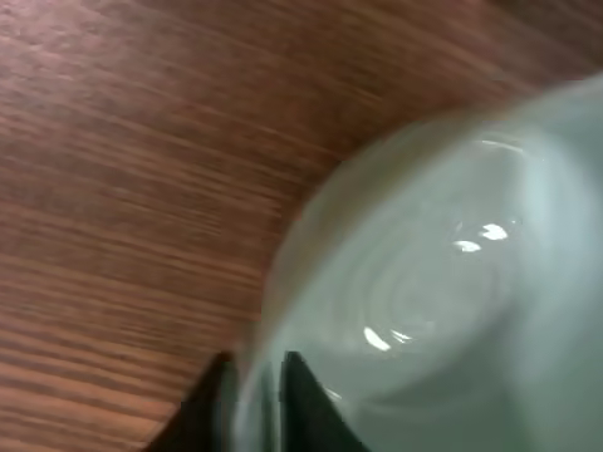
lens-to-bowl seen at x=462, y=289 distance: 12 cm.
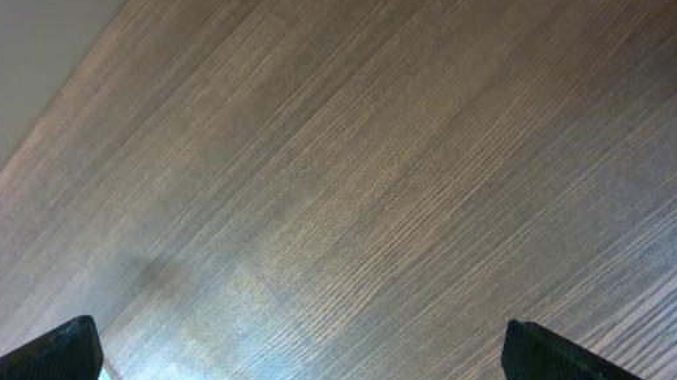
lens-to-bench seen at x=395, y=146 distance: 34 cm.
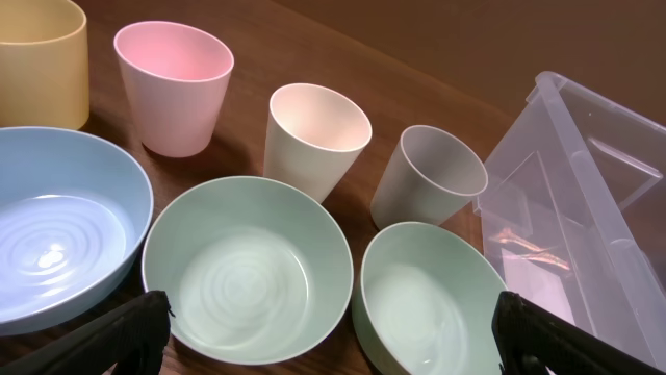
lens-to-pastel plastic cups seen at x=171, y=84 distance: 22 cm.
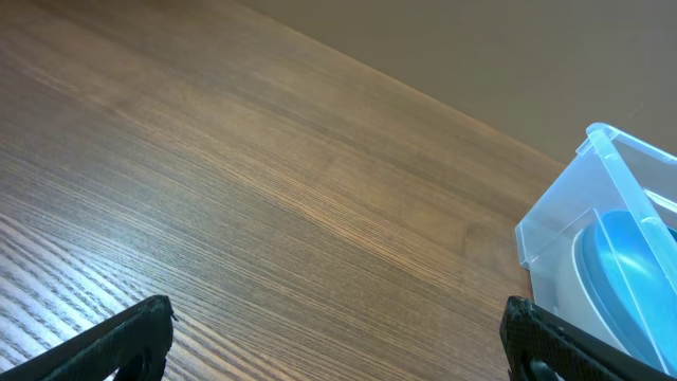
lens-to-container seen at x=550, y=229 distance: 33 cm.
